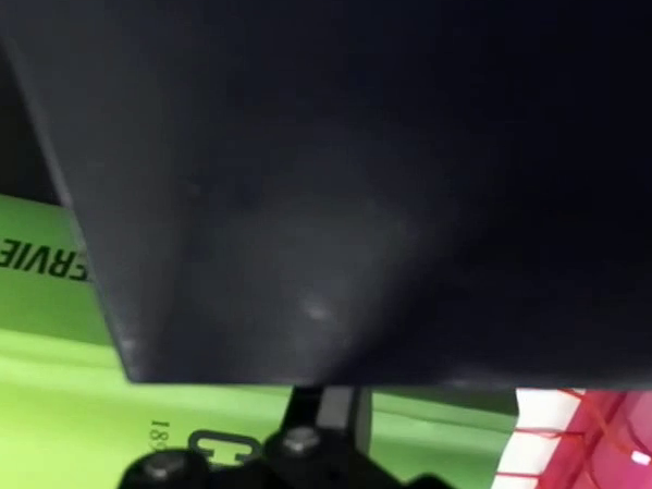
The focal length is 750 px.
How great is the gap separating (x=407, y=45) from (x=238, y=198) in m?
0.026

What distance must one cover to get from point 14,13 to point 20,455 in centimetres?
14.7

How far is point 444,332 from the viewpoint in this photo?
0.314ft

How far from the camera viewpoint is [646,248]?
84 mm

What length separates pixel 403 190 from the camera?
0.082 meters

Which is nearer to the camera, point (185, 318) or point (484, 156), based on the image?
point (484, 156)

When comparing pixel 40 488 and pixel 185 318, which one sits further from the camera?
pixel 40 488

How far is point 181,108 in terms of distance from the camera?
0.077 meters

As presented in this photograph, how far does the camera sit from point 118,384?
177 millimetres

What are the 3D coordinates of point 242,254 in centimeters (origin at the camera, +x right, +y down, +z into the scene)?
(-1.0, 0.1, 9.0)

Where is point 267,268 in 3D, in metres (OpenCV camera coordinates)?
(-0.007, 0.003, 0.091)

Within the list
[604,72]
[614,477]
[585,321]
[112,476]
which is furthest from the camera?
[614,477]

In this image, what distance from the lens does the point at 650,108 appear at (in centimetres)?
7.2

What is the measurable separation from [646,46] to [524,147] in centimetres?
1.5

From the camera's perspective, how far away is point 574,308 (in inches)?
3.59

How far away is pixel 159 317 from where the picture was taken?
9.8 cm

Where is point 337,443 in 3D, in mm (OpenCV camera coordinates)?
(2, 31, 114)

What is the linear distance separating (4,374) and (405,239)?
0.125 meters

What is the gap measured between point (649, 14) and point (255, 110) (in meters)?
0.039

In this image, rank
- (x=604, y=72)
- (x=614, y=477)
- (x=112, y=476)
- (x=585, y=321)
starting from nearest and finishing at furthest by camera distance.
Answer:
(x=604, y=72) → (x=585, y=321) → (x=112, y=476) → (x=614, y=477)

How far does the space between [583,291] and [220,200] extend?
0.045 meters

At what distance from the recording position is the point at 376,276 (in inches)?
3.56
